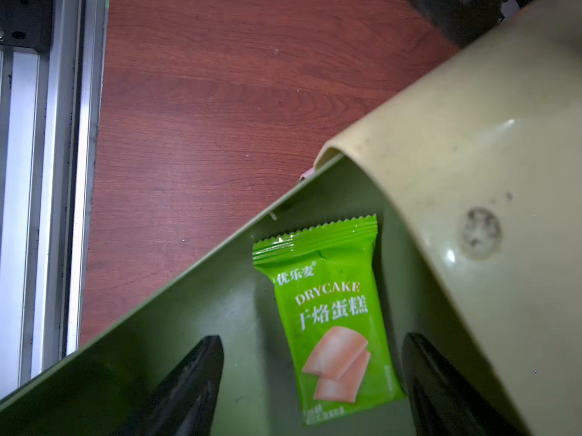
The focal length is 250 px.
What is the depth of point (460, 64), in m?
0.06
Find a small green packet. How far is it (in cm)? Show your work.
Pixel: (315, 261)
Opposite edges: (311, 227), (358, 410)
Size in pixels = sqrt((358 - 311)**2 + (410 - 227)**2) = 189 px
Real size ~ 7.6 cm
Distance from the camera = focal length * real size / size in pixels = 250 * 7.6 / 189 = 10.1 cm
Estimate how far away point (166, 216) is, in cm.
25.2
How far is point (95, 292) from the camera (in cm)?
24.3
